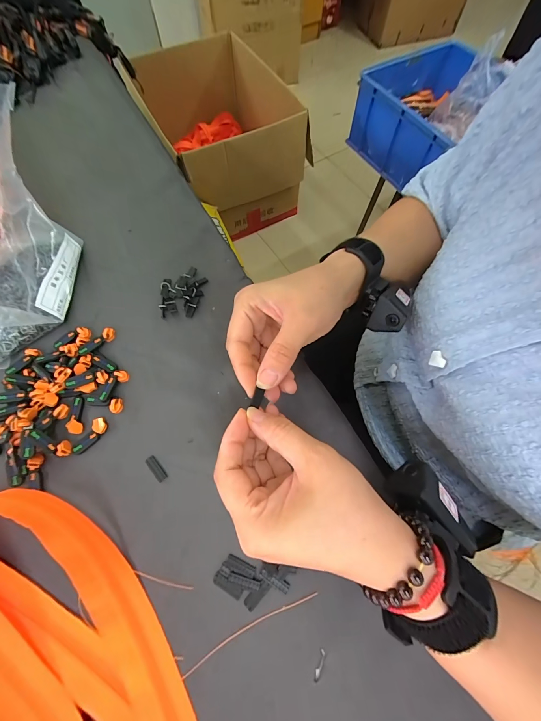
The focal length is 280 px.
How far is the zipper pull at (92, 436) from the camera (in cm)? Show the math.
Edge pixels: (104, 418), (76, 454)
Actual size ≈ 4.2 cm
Size in the image = √((104 − 76)² + (454 − 418)²) = 46 px
Depth = focal length × actual size ÷ size in the image = 280 × 4.2 ÷ 46 = 25.6 cm
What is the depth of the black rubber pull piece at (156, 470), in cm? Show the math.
Edge pixels: (148, 457), (164, 480)
Actual size ≈ 2.5 cm
Size in the image = √((164 − 148)² + (480 − 457)²) = 28 px
Depth = focal length × actual size ÷ size in the image = 280 × 2.5 ÷ 28 = 25.0 cm
